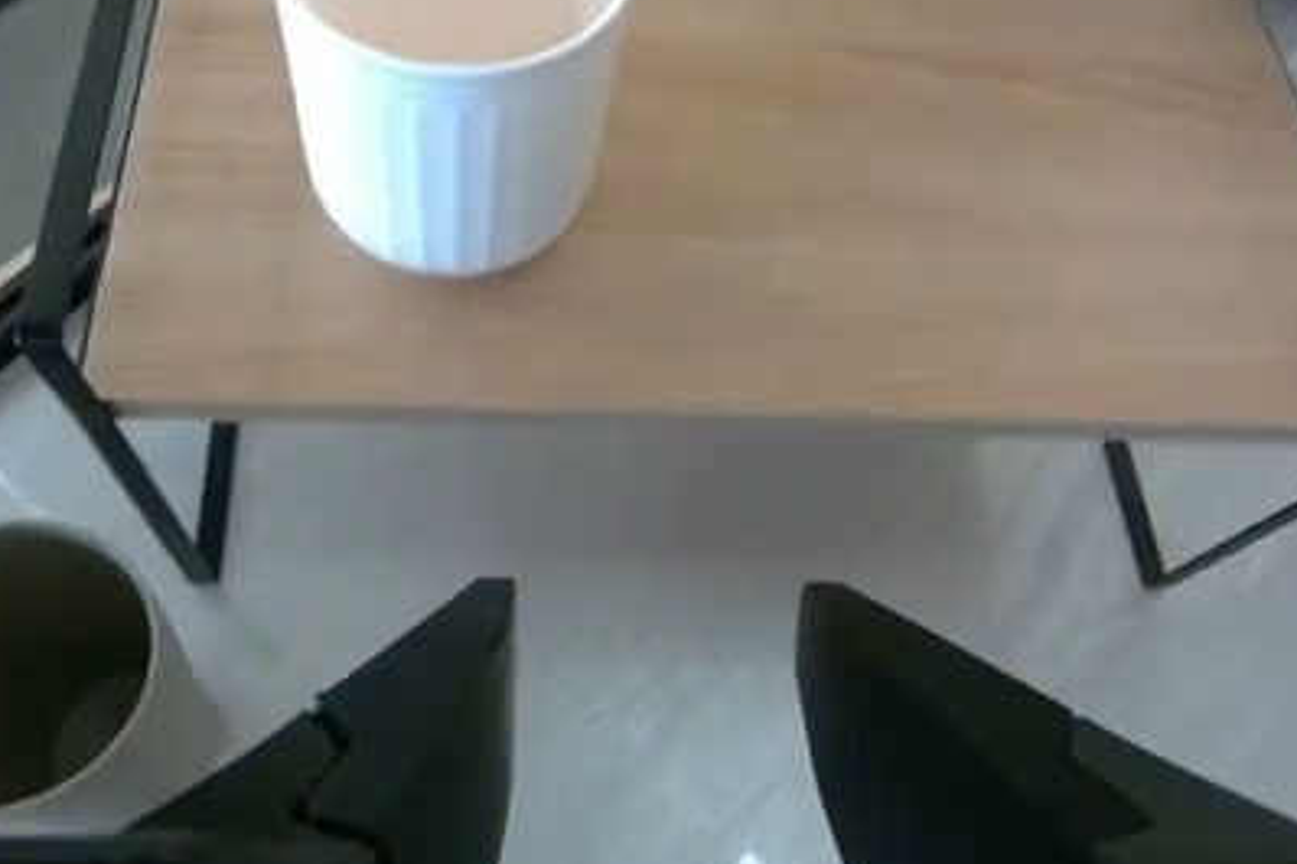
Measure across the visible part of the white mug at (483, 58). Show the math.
Real size ≈ 7.7 cm
Edges: (288, 58), (617, 58)
Size in the image = 617 - 288 = 329 px
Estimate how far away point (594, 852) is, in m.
0.386
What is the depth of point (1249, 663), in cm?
44.6
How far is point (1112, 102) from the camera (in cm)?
37.2
